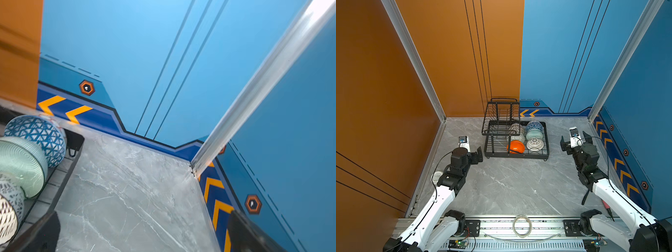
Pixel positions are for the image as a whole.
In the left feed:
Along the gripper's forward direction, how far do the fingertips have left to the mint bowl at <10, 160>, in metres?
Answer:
0.188 metres
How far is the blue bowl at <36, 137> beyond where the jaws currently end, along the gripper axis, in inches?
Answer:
7.9 inches
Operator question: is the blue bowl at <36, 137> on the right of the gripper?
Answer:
no
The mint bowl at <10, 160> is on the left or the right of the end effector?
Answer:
left
